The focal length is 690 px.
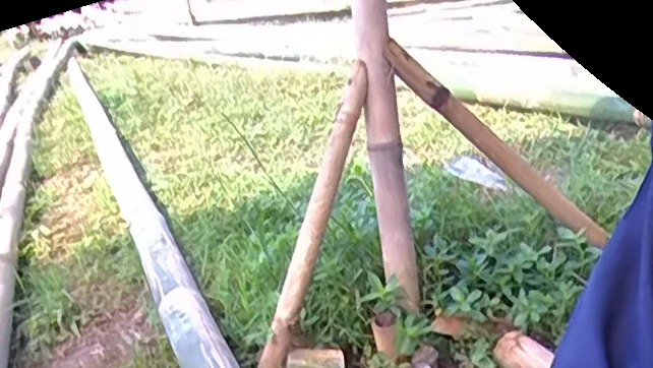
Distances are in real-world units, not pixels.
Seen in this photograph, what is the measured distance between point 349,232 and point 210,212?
47.8 centimetres

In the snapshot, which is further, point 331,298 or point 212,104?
point 212,104

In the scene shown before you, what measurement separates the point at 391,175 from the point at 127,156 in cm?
99.4

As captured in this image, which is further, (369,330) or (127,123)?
(127,123)

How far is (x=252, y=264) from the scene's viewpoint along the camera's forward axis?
4.168 feet

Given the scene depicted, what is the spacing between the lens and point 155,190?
168.0 centimetres

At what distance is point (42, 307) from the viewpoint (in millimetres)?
1308

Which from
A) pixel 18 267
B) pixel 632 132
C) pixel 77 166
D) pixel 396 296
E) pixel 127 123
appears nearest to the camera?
pixel 396 296

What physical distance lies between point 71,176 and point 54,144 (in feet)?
0.663

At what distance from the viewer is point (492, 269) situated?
121.0cm

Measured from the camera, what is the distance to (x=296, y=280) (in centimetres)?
107.6

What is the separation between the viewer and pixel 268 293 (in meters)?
1.194

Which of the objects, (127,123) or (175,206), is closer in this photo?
(175,206)

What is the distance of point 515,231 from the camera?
125.2 centimetres

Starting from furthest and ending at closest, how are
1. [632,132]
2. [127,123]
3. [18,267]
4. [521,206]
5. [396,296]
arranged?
[127,123]
[632,132]
[18,267]
[521,206]
[396,296]

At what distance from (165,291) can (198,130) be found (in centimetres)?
95.2

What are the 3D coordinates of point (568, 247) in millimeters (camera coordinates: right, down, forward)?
(411, 108, 1171)

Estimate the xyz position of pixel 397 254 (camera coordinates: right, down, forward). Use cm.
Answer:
(11.8, 11.8, 114.9)

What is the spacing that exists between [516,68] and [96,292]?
1.430 m

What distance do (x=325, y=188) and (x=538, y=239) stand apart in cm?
43.6

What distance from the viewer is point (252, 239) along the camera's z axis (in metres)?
1.350

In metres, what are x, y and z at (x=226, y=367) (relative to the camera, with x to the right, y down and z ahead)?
(-0.147, 0.269, 1.010)

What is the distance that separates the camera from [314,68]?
2.652 m
